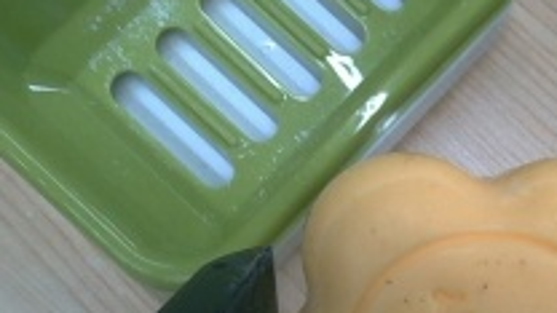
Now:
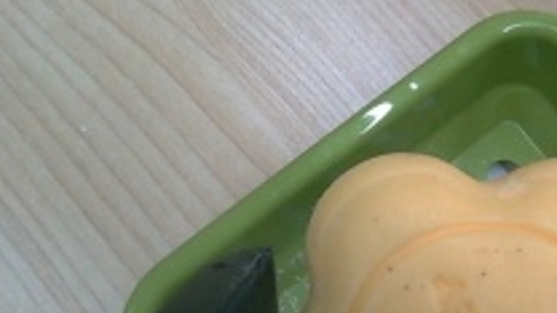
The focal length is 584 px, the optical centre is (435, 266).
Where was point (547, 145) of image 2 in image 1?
out of view
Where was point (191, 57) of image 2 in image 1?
out of view
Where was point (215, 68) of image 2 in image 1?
out of view
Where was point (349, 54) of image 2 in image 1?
out of view
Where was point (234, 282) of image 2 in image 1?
on the gripper
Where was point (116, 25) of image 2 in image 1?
out of view
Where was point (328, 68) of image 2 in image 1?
out of view
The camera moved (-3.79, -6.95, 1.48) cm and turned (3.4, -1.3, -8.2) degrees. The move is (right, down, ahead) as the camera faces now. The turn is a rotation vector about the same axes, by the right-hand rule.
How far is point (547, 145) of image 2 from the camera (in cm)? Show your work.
Match in image 1: out of view, so can't triangulate
Depth by eye ≈ 15.7 cm
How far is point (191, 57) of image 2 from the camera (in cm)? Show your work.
Match in image 1: out of view, so can't triangulate
Depth by eye ≈ 17.0 cm
